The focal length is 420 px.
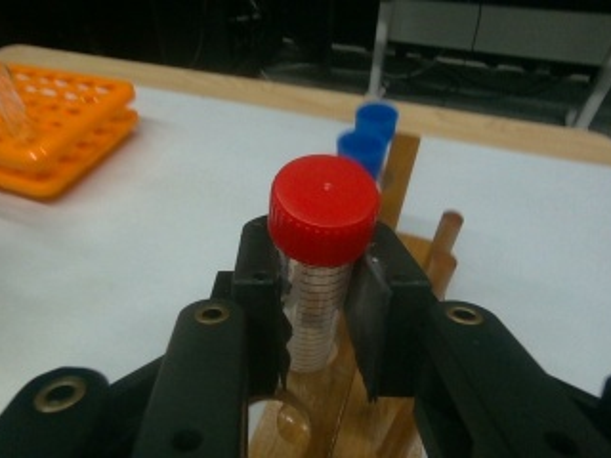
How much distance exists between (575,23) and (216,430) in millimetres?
1759

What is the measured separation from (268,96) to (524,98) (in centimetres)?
165.4

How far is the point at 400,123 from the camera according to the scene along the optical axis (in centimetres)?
43.6

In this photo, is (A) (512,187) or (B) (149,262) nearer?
(B) (149,262)

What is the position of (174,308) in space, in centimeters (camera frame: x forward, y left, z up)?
(23.8, 7.7, -4.6)

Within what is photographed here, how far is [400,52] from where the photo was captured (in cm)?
205.0

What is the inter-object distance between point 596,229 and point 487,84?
70.46 inches

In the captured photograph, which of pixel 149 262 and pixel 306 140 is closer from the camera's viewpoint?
pixel 149 262

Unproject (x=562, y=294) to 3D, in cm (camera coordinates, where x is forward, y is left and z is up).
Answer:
(25.4, -14.9, -3.9)

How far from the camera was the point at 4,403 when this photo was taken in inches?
7.60

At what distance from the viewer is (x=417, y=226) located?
29.5 cm

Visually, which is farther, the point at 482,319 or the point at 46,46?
the point at 46,46

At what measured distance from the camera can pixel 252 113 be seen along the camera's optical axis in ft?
1.34

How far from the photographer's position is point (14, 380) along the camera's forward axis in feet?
0.66

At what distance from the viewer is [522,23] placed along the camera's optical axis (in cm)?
145.6

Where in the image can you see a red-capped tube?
(325, 208)

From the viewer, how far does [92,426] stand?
50 mm

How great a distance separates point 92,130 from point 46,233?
8.8cm
